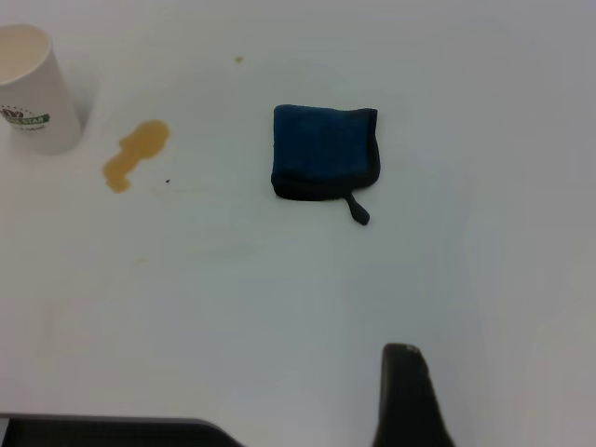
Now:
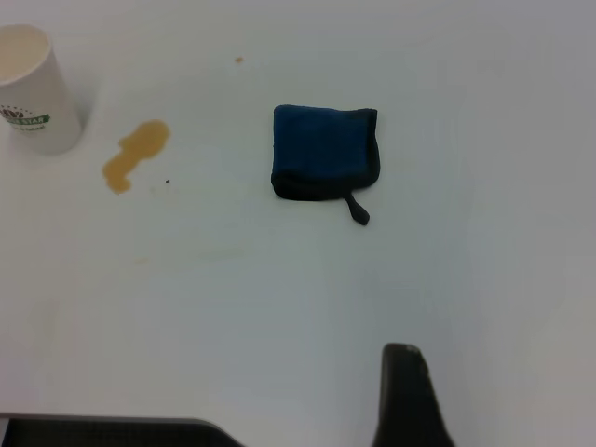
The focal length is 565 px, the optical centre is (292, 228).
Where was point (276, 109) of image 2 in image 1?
[275, 109]
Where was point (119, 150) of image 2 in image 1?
[119, 150]
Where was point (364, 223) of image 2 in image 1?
[364, 223]
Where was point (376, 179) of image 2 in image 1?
[376, 179]
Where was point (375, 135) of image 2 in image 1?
[375, 135]
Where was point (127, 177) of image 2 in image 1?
[126, 177]
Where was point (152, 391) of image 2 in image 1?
[152, 391]
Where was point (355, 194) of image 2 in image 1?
[355, 194]
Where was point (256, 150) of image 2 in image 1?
[256, 150]
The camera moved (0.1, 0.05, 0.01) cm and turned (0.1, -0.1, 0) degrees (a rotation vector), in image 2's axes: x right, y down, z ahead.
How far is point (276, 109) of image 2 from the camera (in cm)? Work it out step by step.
Same point in image 1: (275, 109)
Lens distortion: small
Without the rotation = (275, 109) rotated by (-0.1, 0.1, 0) degrees = (276, 110)
Parallax in y = 110 - 109 = 1 px, too small to triangulate
Estimated depth ≈ 62.6 cm
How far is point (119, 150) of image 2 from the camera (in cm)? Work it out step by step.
Same point in image 1: (119, 150)
Lens distortion: small
Without the rotation = (119, 150) rotated by (-0.1, 0.1, 0) degrees = (120, 151)
Parallax in x = 120 - 119 = 1 px, too small to triangulate
Estimated depth ≈ 62.2 cm
